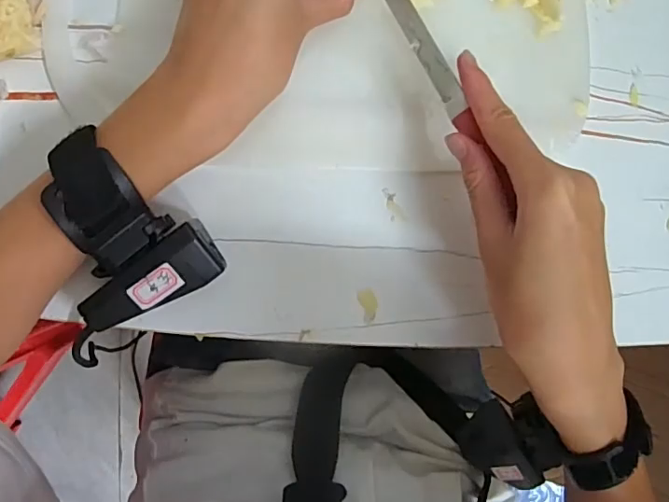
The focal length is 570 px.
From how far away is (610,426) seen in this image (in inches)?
9.52

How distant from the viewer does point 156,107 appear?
230 mm

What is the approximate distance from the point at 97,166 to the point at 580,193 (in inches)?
7.77

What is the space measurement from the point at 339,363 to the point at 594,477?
206 millimetres

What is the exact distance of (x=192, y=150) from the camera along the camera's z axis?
0.237 m

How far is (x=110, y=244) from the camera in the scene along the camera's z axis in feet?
0.806

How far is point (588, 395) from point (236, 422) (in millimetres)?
250

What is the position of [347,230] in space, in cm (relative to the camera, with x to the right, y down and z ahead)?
(0.7, -1.1, 30.2)

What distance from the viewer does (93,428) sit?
985 mm

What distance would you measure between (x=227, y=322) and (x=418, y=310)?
102 millimetres

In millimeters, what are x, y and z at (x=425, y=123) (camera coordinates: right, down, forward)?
(50, -69, 305)

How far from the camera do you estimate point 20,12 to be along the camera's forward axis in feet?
0.823

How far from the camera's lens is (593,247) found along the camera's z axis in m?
0.227

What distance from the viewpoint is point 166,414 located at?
0.418 meters

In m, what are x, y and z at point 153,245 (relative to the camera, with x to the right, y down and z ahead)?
(-0.082, -0.002, 0.251)

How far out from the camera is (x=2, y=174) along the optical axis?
27.0 cm
